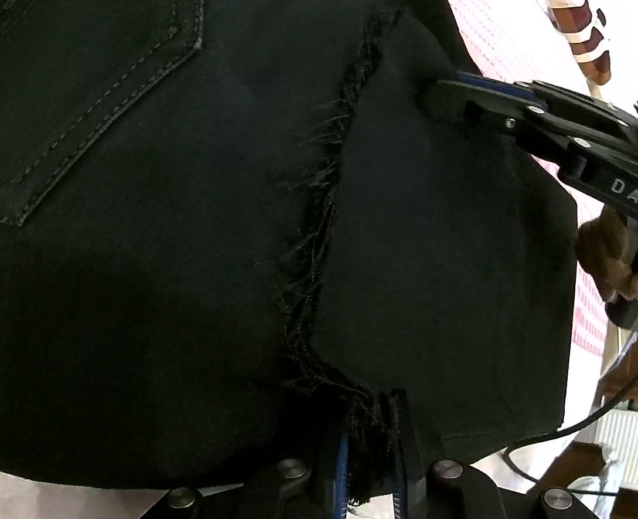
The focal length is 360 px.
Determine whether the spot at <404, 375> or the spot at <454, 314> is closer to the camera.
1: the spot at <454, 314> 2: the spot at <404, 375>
2
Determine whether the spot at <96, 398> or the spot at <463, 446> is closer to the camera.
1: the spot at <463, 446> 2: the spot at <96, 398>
2
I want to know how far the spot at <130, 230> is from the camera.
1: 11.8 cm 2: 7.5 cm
2
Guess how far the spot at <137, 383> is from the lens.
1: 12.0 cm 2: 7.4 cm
2
